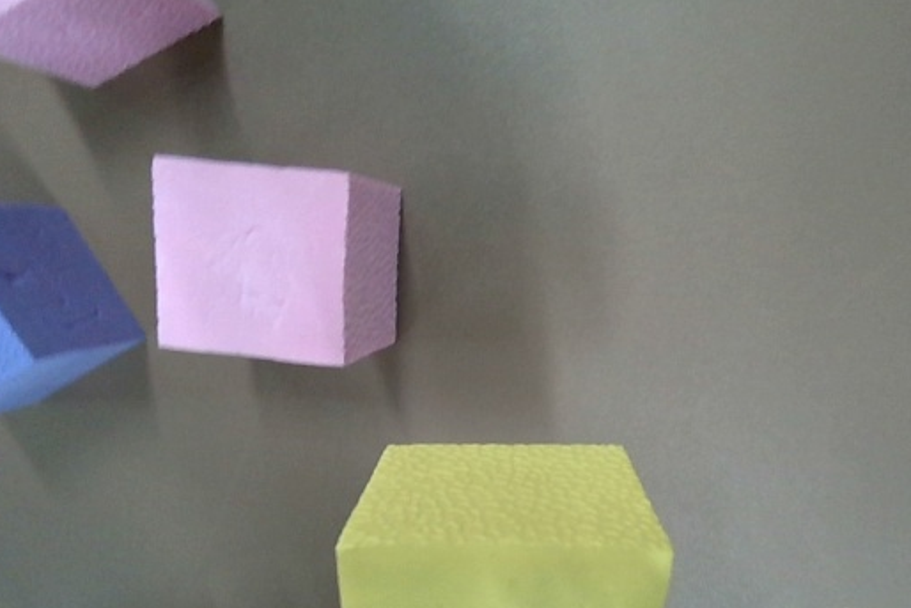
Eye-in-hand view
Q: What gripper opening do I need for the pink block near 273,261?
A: 8.2 cm
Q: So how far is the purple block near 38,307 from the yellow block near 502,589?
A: 21.6 cm
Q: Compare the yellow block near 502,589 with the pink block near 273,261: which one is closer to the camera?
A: The yellow block
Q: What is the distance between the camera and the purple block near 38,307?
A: 23.9 cm
